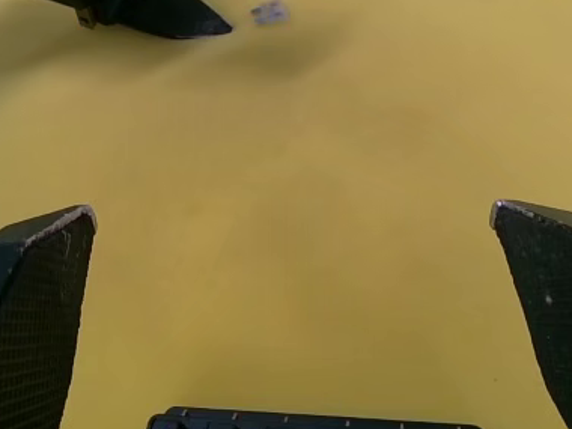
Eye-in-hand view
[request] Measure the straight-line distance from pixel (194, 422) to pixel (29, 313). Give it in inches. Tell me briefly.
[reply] Pixel (194, 422) and pixel (29, 313) sit about 4.1 in from each other.
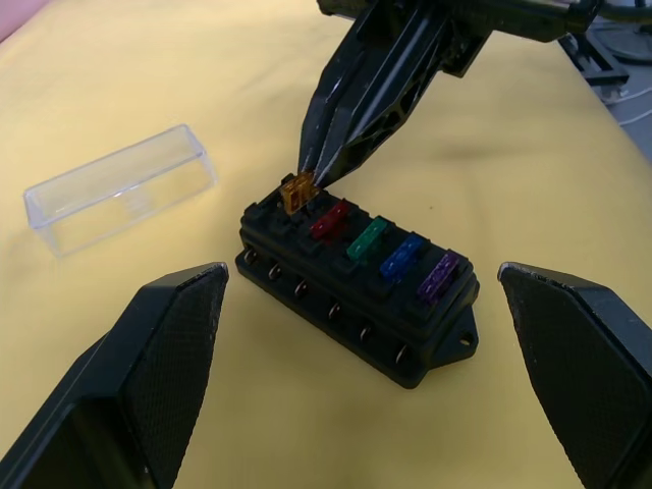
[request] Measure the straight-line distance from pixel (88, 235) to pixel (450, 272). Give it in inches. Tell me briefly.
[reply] Pixel (88, 235) and pixel (450, 272) sit about 7.6 in from each other.
